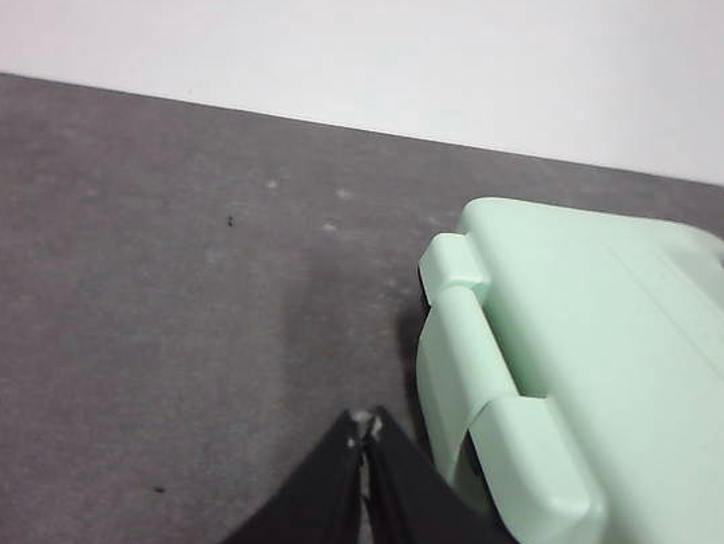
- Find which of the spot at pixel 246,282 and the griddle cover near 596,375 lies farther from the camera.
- The spot at pixel 246,282
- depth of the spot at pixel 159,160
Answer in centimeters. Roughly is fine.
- 52 centimeters
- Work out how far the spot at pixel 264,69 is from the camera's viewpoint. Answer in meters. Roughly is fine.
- 0.66 meters
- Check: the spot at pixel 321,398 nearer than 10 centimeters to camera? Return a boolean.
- False
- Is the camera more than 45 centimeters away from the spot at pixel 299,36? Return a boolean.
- True
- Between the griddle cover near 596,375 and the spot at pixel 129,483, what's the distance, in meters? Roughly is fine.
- 0.19 meters
